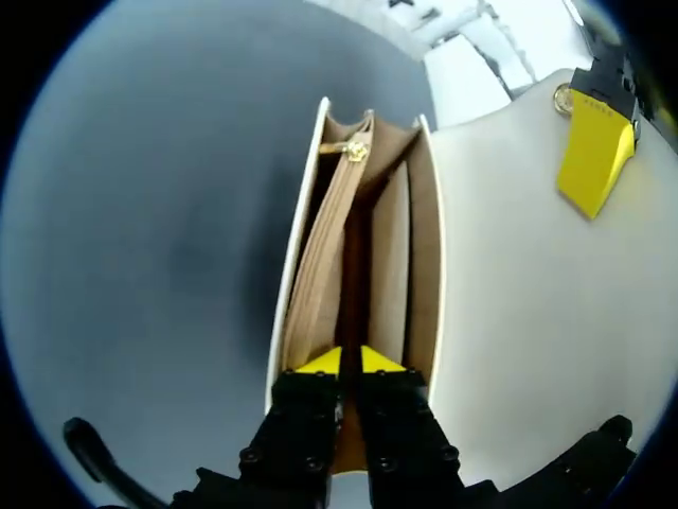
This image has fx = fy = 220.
### Report the point-to-point distance between point (278, 284) and point (267, 154). (Unit: cm) A rough figure will do.
12 centimetres

### From the camera, how far is point (211, 123)? (Unit: cm) A rough figure will do.
15 centimetres

### i need the depth for point (264, 213)
(Unit: cm) A rough figure will do.
18 centimetres

### Point (311, 122) vs point (267, 154): is the first one nearer the camera? Yes or no?
no

### Which is more close to camera, point (170, 369) or point (246, 143)?
point (170, 369)

### Find the distance between point (211, 123) and point (264, 213). (Unit: cm) A rough figure will do.
11 centimetres

### From where this photo was taken, how far away is point (278, 284)? (Unit: cm) A rough figure will do.
18 centimetres

